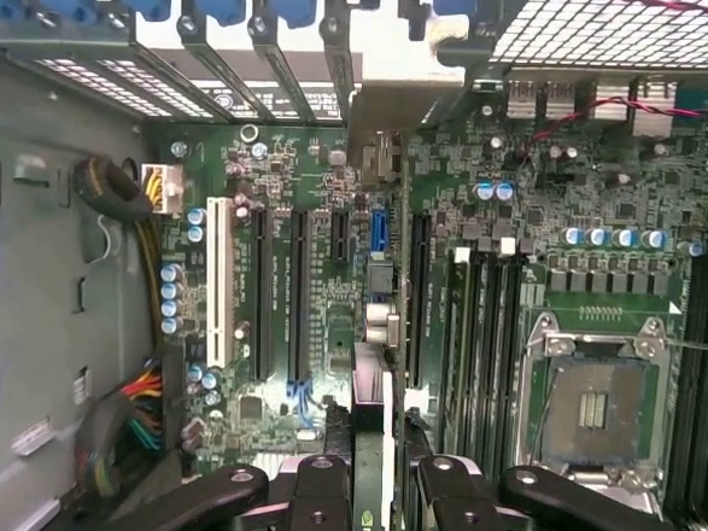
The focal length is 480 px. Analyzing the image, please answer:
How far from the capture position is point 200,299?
9.91 inches

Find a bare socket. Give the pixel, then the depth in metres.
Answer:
(594, 407), 0.249 metres

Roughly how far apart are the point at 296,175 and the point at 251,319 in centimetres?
7.8

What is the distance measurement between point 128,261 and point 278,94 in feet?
0.37

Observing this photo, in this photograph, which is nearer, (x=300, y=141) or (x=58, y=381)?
(x=58, y=381)

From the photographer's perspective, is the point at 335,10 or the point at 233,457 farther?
the point at 233,457

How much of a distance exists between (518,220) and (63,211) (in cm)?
20.6

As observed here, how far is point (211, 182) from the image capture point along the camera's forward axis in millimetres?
247

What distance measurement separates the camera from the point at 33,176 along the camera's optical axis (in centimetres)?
16.4

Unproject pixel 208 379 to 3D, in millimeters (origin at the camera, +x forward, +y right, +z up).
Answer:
(247, -77, -60)

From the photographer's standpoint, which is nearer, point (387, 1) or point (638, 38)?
point (387, 1)

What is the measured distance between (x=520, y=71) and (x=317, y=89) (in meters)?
0.09

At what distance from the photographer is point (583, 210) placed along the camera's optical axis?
0.792 feet

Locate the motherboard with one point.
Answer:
(293, 199)

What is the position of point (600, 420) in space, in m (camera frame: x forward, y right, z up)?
(0.250, 0.131, -0.083)

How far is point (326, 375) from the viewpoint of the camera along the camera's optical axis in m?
0.25

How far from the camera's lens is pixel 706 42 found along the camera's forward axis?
0.17m

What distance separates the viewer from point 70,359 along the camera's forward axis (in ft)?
0.62

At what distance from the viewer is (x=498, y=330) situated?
24.6 cm
